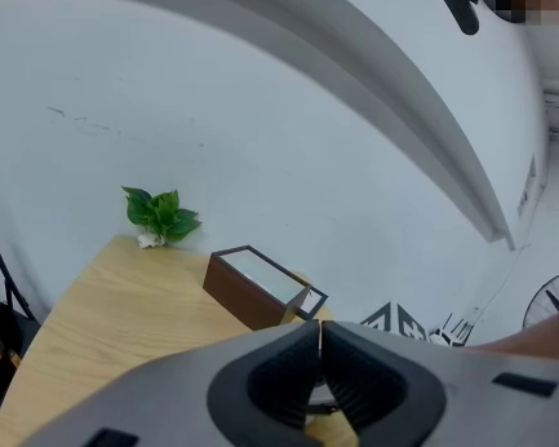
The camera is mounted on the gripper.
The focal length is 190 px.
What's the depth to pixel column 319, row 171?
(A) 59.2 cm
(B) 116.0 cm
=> A
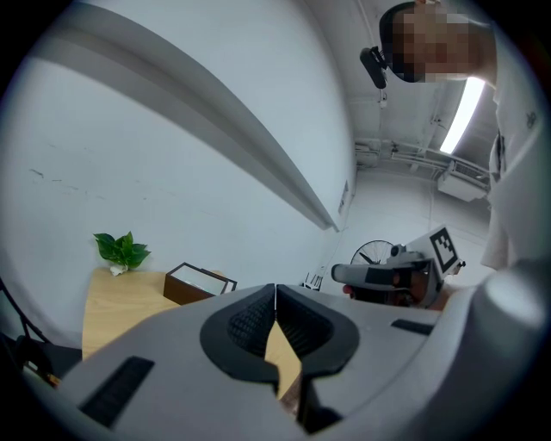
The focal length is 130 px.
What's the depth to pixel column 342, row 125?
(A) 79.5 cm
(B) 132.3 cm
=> B
